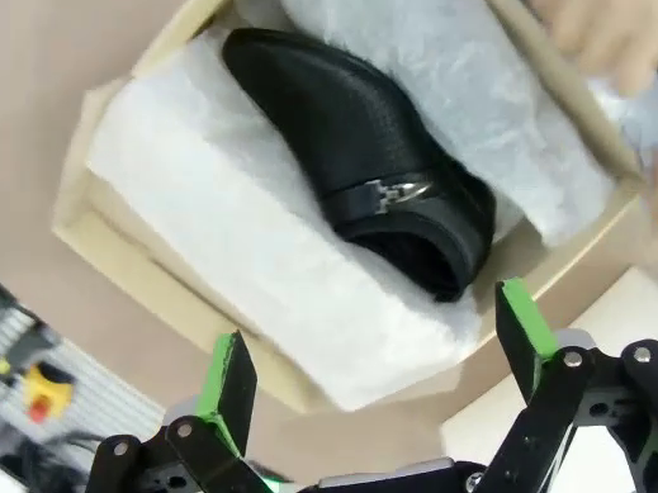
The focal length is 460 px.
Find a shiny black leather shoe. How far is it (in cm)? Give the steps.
Position in the image: (358, 160)
Edge pixels: (313, 192), (412, 105)
Size in the image = √((412 − 313)² + (192 − 105)²) = 132 px
True size ≈ 9.7 cm
Depth = focal length × true size ÷ size in the image = 460 × 9.7 ÷ 132 = 33.8 cm
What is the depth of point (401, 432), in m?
0.545
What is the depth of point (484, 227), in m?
0.359
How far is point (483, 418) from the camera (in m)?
0.488
